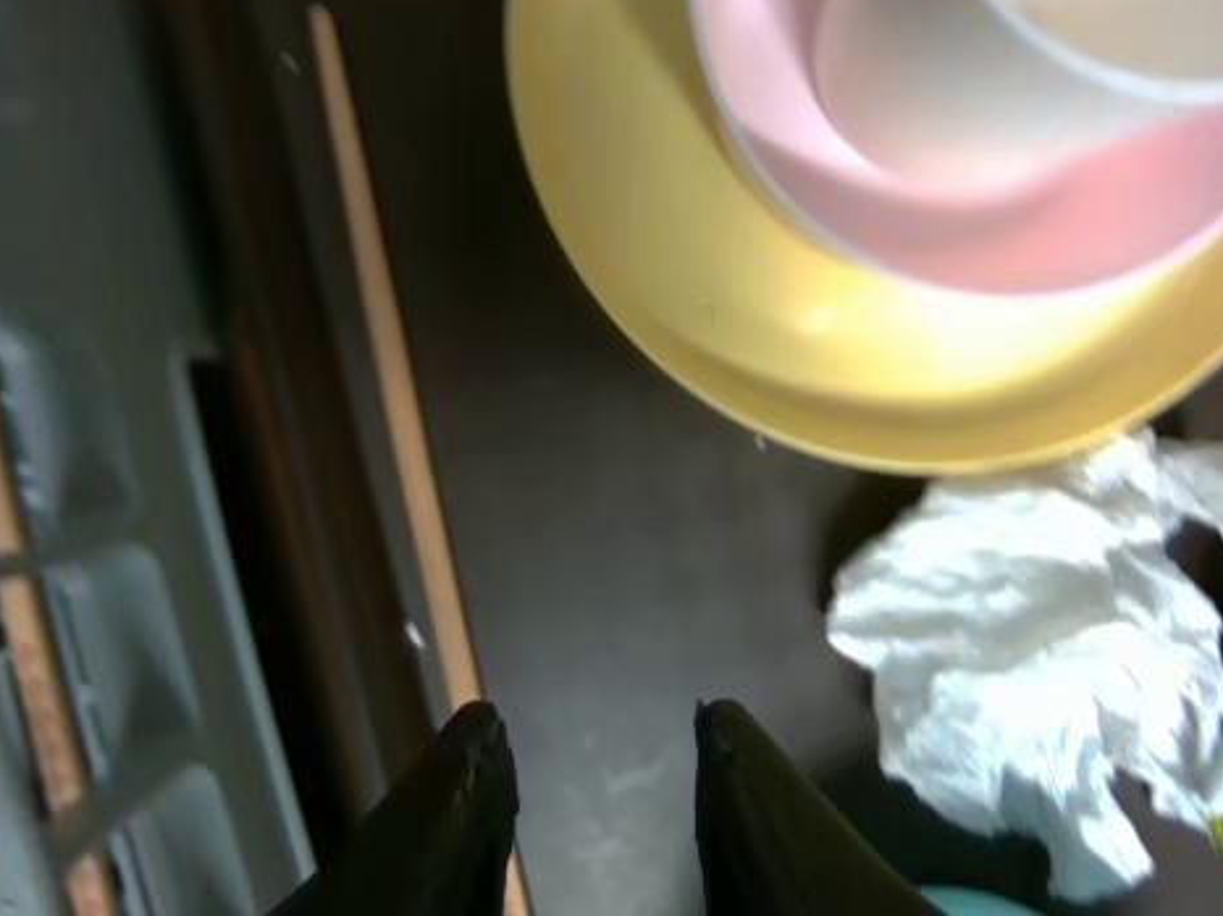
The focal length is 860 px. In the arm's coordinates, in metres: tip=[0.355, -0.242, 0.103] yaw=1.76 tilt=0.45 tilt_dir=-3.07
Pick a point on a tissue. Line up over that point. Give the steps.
Tissue: at (1032, 628)
Where the gripper would land: (562, 585)
Offset right in the picture ≈ 0.091 m
Offset up in the picture ≈ -0.002 m
Picture right, in the arm's axes = (cos(yaw), sin(yaw)) = (cos(1.76), sin(1.76)) = (-0.188, 0.982)
Picture up, in the arm's axes = (-sin(yaw), cos(yaw)) = (-0.982, -0.188)
Move = offset right × picture right + offset up × picture up = 0.091 × (-0.188, 0.982) + (-0.002) × (-0.982, -0.188) = (-0.015, 0.090) m
Goal = tip + move = (0.355, -0.242) + (-0.015, 0.090) = (0.340, -0.152) m
Length of the move = √((-0.015)² + 0.090²) = 0.091 m
Already lined up (within 0.02 m)? 0.091 ≥ 0.02, so no
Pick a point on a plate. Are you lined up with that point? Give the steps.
Plate: at (904, 376)
Where the gripper would land: (562, 585)
Offset right in the picture ≈ 0.079 m
Offset up in the picture ≈ 0.049 m
Picture right, in the arm's axes = (cos(yaw), sin(yaw)) = (cos(1.76), sin(1.76)) = (-0.188, 0.982)
Picture up, in the arm's axes = (-sin(yaw), cos(yaw)) = (-0.982, -0.188)
Move = offset right × picture right + offset up × picture up = 0.079 × (-0.188, 0.982) + 0.049 × (-0.982, -0.188) = (-0.063, 0.068) m
Goal = tip + move = (0.355, -0.242) + (-0.063, 0.068) = (0.292, -0.174) m
Length of the move = √((-0.063)² + 0.068²) = 0.093 m
Lined up (within 0.02 m)? 0.093 ≥ 0.02, so no
